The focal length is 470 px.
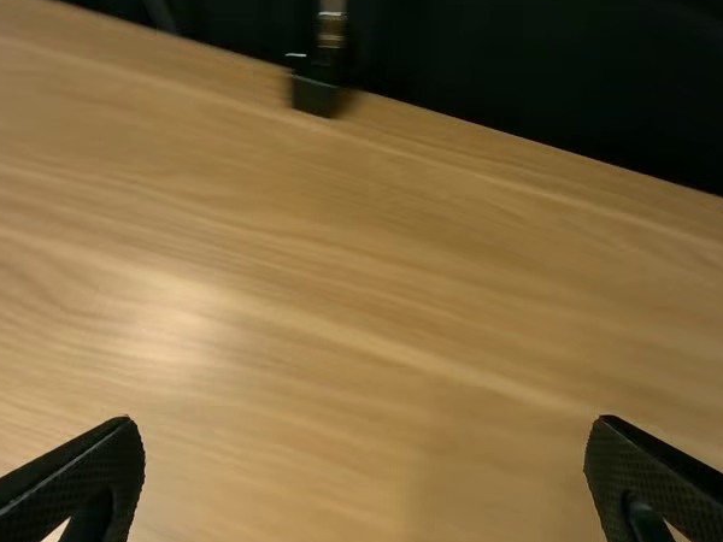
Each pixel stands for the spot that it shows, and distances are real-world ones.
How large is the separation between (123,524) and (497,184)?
36.4 centimetres

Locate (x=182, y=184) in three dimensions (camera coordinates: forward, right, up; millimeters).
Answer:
(360, -138, 67)

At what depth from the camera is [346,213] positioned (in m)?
0.361

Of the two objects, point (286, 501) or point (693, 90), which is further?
point (693, 90)

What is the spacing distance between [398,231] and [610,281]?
16.6cm

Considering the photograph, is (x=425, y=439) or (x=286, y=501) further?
(x=425, y=439)

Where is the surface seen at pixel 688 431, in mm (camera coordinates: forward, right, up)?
(301, 213, -105)

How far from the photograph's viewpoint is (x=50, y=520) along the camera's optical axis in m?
0.069

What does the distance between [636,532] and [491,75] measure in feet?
1.580

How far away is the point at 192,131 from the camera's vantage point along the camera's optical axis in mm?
388

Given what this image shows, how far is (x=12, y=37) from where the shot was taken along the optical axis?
1.393ft

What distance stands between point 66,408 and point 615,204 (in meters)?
0.430

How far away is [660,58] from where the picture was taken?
0.417 metres

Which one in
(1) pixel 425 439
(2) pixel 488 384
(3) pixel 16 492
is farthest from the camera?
(2) pixel 488 384

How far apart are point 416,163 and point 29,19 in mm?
392

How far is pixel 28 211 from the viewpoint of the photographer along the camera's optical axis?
33.4 centimetres

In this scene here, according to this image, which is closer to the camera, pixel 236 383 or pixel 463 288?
pixel 236 383

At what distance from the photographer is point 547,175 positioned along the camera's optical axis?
0.404m

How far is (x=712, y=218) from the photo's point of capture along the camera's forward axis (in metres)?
0.399

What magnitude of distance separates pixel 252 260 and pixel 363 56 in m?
0.297

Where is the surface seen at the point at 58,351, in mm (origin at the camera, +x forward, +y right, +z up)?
(287, -188, -50)

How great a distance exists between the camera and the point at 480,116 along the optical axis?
51.8 cm

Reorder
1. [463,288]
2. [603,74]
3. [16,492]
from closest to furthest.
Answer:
[16,492] → [463,288] → [603,74]
